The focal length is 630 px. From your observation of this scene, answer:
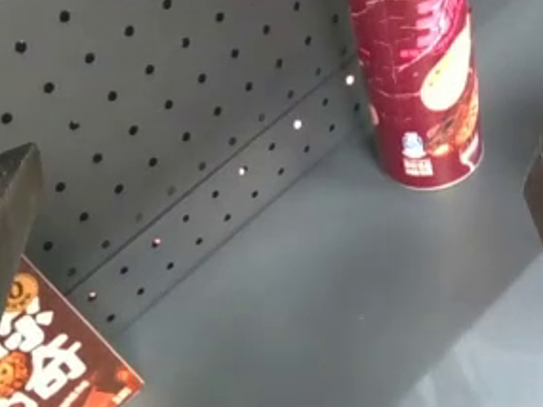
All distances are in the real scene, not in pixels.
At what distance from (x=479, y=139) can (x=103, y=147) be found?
23.7 centimetres

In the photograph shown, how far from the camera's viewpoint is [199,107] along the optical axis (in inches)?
14.31

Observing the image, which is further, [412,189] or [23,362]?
[412,189]

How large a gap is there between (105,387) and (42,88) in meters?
0.163

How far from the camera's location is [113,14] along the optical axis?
1.004 ft

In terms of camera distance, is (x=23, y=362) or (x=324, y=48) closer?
(x=23, y=362)

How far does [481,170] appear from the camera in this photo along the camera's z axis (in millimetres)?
410

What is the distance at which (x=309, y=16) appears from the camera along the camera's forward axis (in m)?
0.389

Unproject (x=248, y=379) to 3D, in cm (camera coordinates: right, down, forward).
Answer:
(-1.4, 9.8, 34.1)

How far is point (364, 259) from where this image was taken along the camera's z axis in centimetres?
38.0

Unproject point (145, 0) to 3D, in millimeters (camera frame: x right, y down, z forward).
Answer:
(-65, -104, 314)

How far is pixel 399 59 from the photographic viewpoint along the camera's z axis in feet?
1.136

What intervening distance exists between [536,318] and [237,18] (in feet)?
0.760

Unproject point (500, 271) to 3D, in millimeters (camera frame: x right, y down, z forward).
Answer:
(128, 38, 355)

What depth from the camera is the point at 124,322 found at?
1.248ft

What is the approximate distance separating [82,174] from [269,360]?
0.479ft

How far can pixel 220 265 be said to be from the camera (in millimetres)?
400

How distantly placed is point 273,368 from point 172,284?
9.3 cm

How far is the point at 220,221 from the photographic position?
40.6 centimetres

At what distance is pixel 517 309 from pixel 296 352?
0.120 meters
